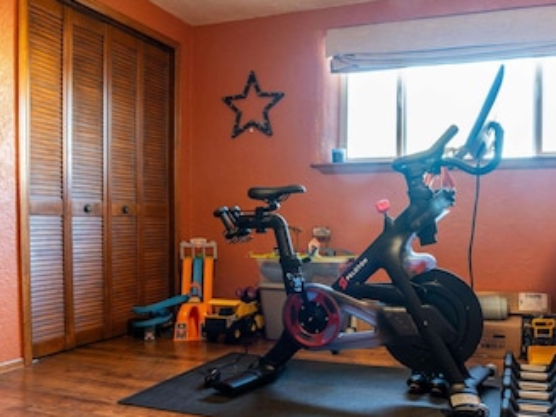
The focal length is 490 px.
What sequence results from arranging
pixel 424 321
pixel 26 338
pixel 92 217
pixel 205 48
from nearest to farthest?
1. pixel 424 321
2. pixel 26 338
3. pixel 92 217
4. pixel 205 48

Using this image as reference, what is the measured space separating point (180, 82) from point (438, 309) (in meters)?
2.72

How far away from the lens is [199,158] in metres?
3.96

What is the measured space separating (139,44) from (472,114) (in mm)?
2348

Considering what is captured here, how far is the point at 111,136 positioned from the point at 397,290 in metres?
2.25

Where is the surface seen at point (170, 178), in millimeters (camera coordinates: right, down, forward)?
(-783, -223, 3901)

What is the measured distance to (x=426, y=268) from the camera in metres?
2.08

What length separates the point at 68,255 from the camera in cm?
314

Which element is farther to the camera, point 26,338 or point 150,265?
point 150,265

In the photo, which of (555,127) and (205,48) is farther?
(205,48)

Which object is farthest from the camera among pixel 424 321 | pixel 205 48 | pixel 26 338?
pixel 205 48

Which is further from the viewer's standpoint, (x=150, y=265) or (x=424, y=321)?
(x=150, y=265)

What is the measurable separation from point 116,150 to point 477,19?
8.26ft

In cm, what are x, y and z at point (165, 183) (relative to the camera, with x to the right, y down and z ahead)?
(-81, -18, 387)

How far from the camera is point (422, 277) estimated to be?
213 cm

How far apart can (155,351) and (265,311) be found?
2.25 feet

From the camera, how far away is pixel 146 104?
371 centimetres

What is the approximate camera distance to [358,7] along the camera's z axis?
3.41m

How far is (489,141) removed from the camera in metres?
2.20

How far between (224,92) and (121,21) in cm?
84

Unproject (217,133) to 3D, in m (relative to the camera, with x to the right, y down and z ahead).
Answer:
(-0.43, -0.58, 3.89)

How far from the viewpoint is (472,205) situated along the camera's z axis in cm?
305

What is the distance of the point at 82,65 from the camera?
10.6 feet
